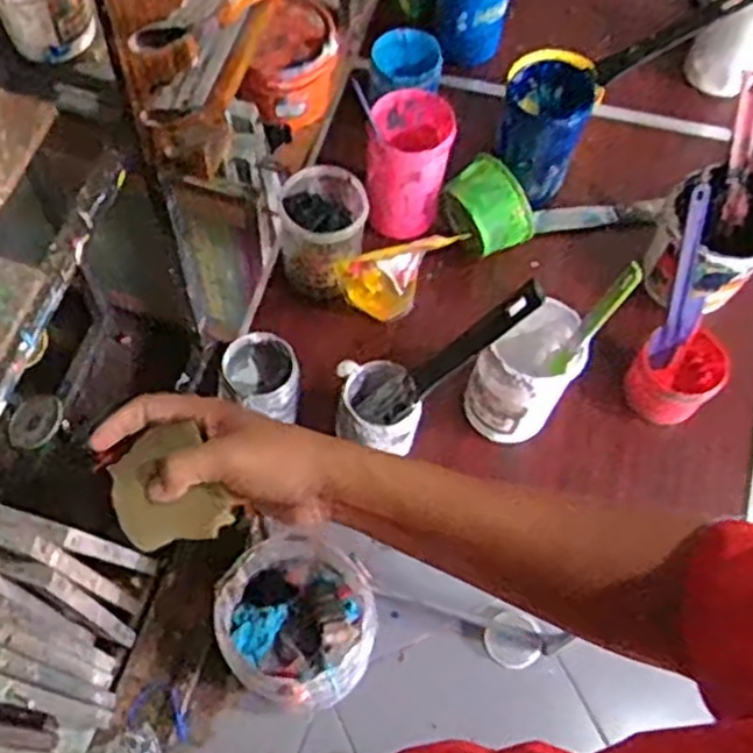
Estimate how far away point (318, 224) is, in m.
0.914
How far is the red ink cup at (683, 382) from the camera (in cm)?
91.9
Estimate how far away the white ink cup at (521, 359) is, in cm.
87.2
